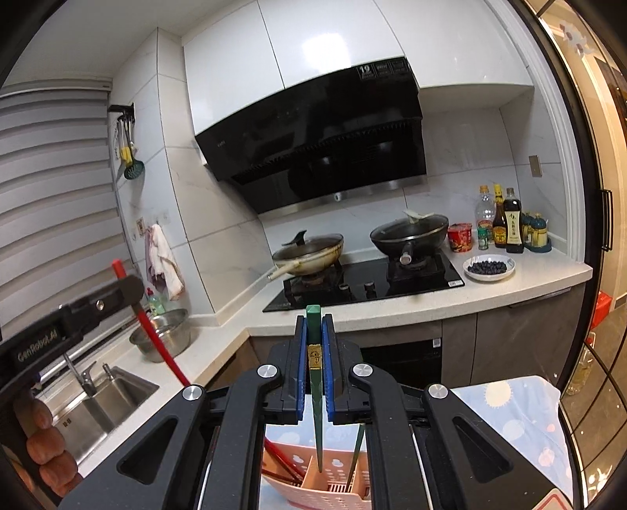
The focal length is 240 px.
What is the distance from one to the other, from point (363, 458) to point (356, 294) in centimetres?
65.9

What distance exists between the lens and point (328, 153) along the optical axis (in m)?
0.974

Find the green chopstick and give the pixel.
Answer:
[315, 376]

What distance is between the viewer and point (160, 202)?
81.4 centimetres

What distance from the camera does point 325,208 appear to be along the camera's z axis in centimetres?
123.1

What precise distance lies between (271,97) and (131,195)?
0.766 metres

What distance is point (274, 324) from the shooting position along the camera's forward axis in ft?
2.689

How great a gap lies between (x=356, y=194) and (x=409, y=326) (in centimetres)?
68.7

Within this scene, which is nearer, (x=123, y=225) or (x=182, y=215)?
(x=182, y=215)

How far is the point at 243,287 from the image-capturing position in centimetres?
111.6

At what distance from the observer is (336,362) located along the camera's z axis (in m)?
0.084

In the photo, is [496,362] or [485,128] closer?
[496,362]

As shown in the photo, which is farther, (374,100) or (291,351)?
(374,100)

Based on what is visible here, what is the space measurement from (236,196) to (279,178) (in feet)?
0.818

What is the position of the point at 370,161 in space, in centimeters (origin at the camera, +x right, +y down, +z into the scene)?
(24.4, -44.8, 97.7)

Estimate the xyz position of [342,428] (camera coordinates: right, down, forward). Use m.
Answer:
(0.055, 0.329, 0.404)

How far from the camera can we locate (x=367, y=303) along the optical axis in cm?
79.0

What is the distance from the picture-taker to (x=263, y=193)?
1168mm
